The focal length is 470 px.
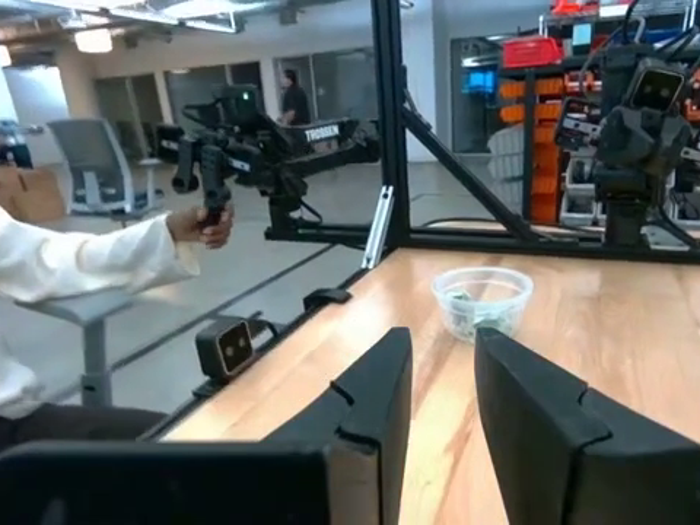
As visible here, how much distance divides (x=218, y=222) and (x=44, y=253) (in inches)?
11.29

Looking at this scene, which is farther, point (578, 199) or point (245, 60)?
point (245, 60)

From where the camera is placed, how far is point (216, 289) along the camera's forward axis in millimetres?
3324

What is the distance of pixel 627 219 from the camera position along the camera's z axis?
2.107 ft

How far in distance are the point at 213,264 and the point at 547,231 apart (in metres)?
3.43

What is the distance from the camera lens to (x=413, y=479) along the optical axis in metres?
0.31

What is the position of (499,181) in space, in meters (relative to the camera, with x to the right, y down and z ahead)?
(0.835, -0.451, 2.556)

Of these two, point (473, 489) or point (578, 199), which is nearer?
point (473, 489)

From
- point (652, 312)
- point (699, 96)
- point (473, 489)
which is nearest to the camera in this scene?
point (473, 489)

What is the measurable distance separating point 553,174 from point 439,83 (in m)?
2.98

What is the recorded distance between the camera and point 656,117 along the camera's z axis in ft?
1.60

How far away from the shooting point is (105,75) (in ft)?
17.86

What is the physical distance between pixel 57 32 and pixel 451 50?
13.900ft

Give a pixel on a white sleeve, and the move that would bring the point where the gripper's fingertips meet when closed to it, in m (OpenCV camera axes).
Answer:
[57, 263], offset (-0.483, -0.018, 0.681)

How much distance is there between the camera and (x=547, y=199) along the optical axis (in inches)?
96.75

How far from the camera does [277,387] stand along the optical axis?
438mm

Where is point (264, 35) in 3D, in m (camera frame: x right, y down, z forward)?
(-0.910, -2.451, 5.190)

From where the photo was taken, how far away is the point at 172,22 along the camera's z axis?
5261 mm
